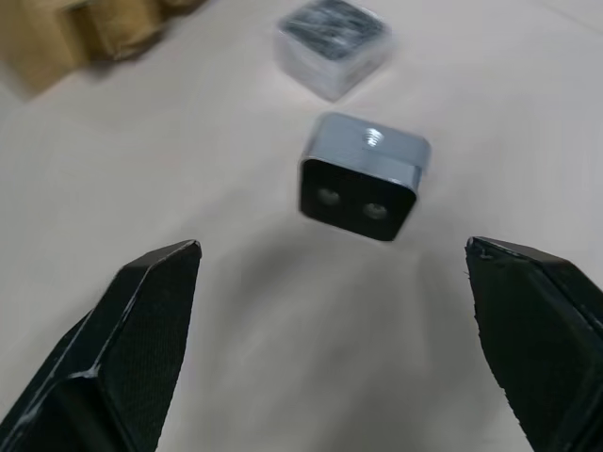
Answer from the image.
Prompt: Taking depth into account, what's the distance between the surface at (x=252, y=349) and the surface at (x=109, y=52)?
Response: Approximately 15.6 cm

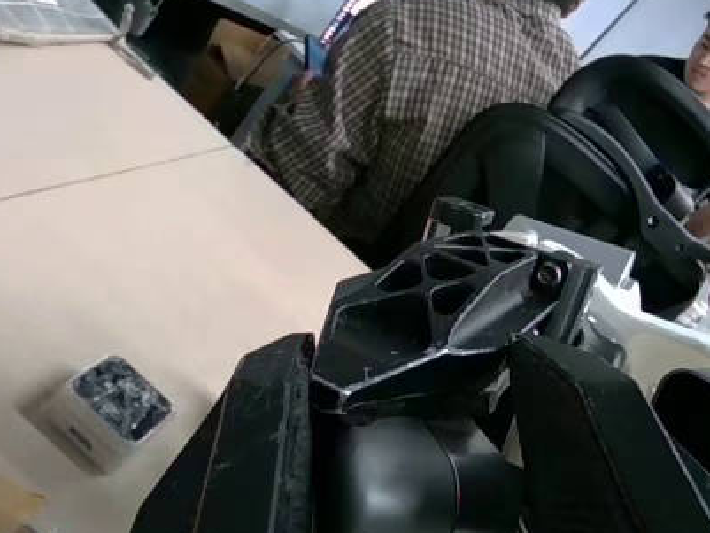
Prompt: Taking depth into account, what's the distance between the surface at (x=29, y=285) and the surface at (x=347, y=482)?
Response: Approximately 31.0 cm

